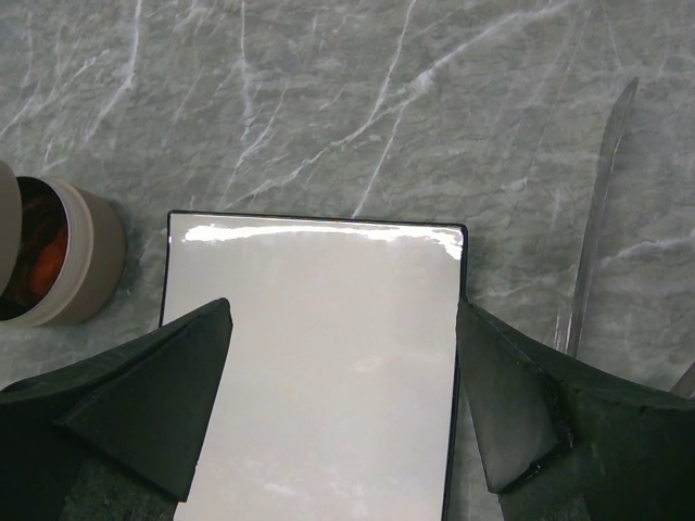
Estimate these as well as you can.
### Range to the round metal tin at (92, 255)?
The depth is 30.6 cm.

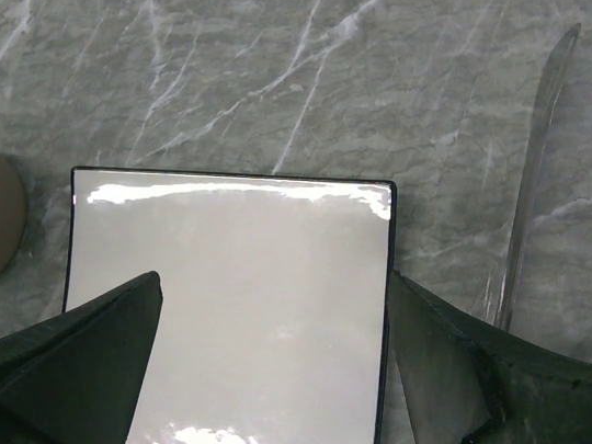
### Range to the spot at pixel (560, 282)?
The depth is 24.9 cm.

